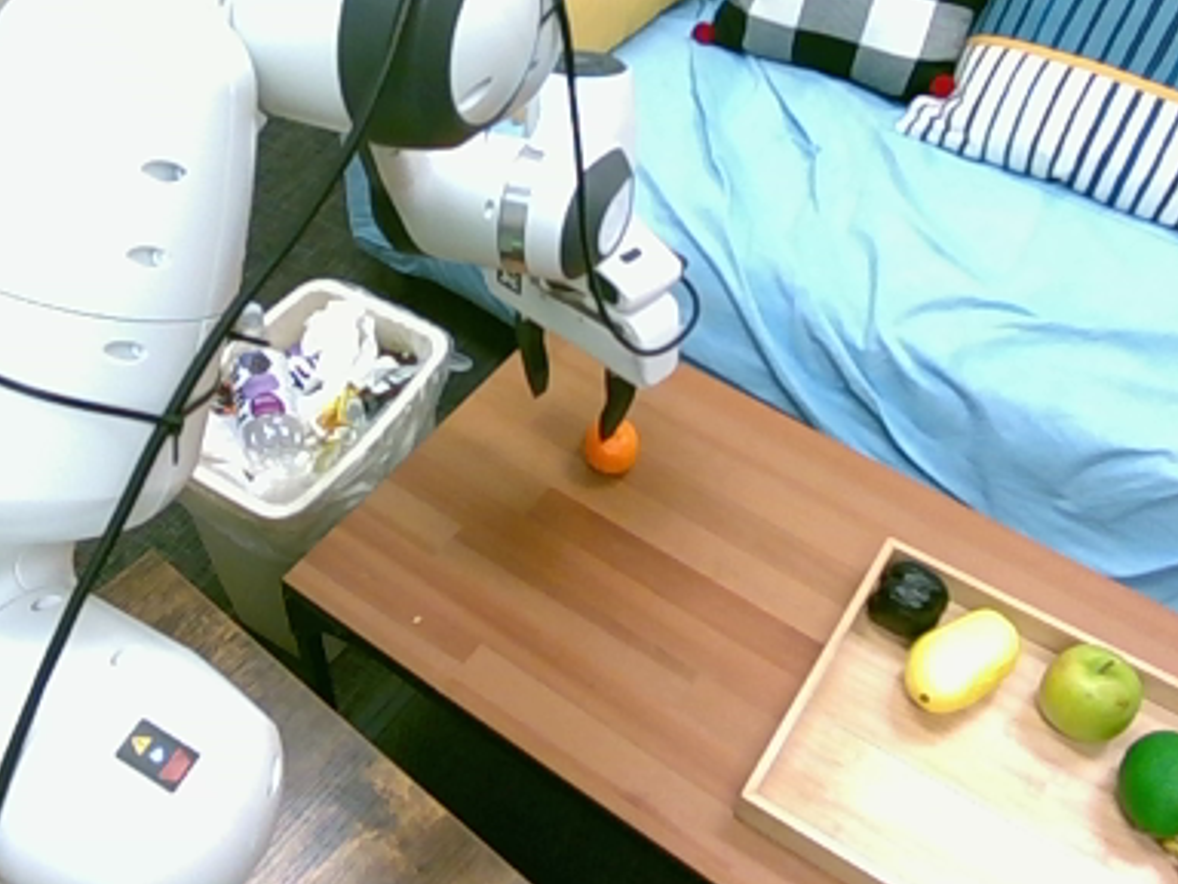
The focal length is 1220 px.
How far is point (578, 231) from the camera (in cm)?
83.4
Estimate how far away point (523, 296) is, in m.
1.062
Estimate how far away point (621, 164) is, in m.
0.866
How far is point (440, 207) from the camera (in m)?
0.859
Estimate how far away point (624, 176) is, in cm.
86.1
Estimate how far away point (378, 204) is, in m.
0.867
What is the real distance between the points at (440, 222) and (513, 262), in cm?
5.9
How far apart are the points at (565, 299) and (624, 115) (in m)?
0.183
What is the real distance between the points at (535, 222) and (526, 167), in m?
0.040
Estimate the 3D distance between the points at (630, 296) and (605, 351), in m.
0.083
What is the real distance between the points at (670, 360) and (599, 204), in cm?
19.6
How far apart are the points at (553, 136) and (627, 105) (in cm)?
7.5
